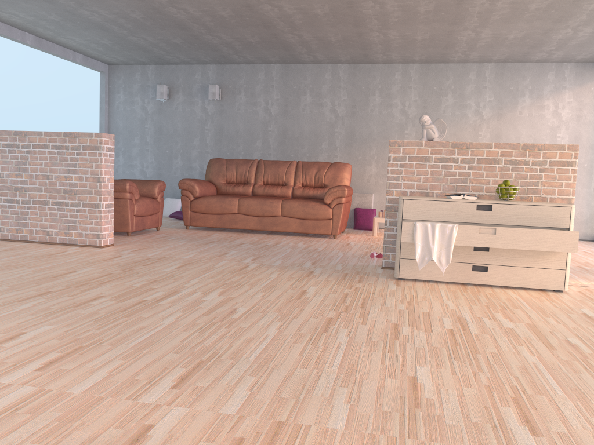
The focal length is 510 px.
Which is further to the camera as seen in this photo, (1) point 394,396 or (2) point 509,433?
(1) point 394,396

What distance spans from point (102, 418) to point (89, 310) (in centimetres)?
125

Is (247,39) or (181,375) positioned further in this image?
(247,39)

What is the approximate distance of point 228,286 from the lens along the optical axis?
3.33 metres

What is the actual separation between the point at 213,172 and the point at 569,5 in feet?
15.2

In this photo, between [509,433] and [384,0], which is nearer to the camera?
[509,433]

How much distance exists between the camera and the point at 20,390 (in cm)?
165

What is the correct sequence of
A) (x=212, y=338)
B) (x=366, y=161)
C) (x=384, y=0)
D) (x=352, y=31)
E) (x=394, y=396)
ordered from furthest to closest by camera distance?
(x=366, y=161) > (x=352, y=31) > (x=384, y=0) > (x=212, y=338) > (x=394, y=396)

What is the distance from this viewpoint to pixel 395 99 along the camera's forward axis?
7658mm

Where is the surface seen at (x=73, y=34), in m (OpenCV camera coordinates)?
(-2.91, -2.46, 6.71)

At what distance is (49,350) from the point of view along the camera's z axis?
2.02 metres

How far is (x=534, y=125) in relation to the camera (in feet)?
23.9

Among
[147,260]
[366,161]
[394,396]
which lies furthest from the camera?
[366,161]

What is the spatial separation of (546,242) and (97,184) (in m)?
3.75

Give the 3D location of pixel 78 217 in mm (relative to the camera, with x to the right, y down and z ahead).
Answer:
(-2035, -46, 4780)

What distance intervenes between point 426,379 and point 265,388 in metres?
0.59

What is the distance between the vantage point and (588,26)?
18.1 ft

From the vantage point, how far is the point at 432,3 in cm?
502

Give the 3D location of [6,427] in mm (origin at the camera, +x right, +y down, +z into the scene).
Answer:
(-800, 564, 1414)

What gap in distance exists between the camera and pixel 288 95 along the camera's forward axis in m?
7.98

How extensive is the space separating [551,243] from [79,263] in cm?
336

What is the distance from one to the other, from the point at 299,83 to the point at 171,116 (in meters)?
2.16

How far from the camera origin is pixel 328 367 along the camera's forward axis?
1.97 meters
